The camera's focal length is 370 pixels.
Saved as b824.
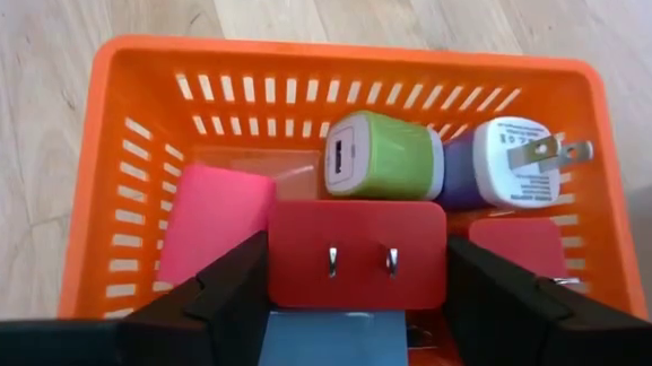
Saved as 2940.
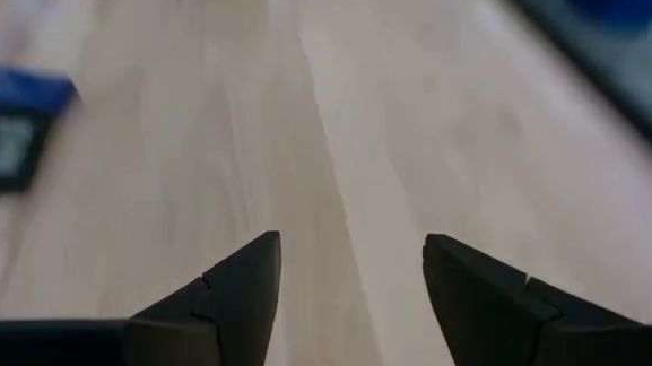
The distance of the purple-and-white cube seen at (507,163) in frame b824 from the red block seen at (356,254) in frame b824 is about 0.059 meters.
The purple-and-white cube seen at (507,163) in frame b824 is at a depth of 0.115 meters.
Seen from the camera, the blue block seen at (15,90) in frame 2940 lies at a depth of 0.241 meters.
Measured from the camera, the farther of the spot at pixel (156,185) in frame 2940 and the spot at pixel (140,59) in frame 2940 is the spot at pixel (140,59) in frame 2940.
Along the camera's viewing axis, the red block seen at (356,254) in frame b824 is 0.093 meters out.
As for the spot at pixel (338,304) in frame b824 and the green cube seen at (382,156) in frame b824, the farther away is the green cube seen at (382,156) in frame b824.
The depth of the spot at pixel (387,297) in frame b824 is 0.092 meters.
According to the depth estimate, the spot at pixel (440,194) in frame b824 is 0.129 meters from the camera.
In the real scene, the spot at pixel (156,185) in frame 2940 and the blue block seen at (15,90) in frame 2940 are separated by 0.121 meters, point to point.
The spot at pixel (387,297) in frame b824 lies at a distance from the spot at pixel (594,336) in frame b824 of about 0.047 meters.
